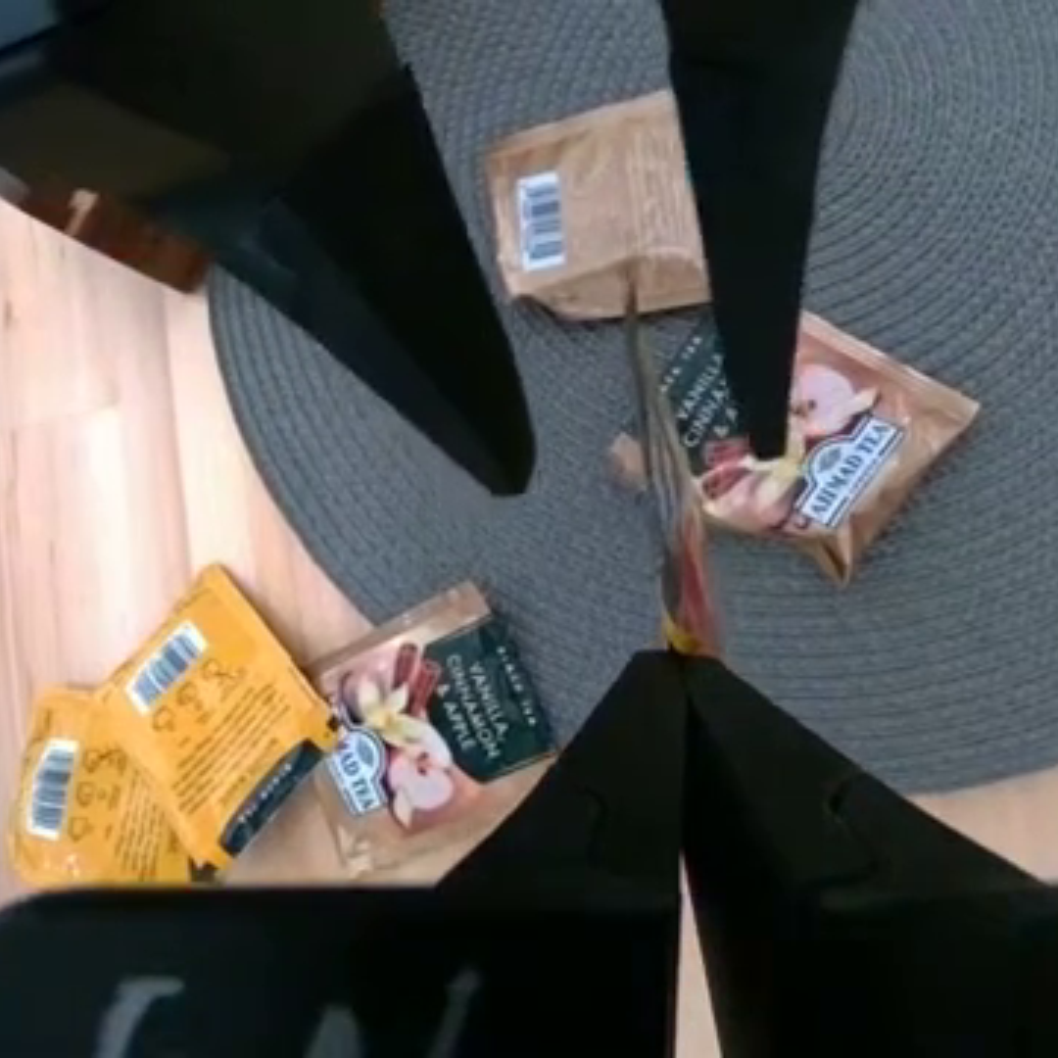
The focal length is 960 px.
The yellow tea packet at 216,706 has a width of 2.3 inches.
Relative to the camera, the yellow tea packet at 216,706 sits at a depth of 11.3 inches.
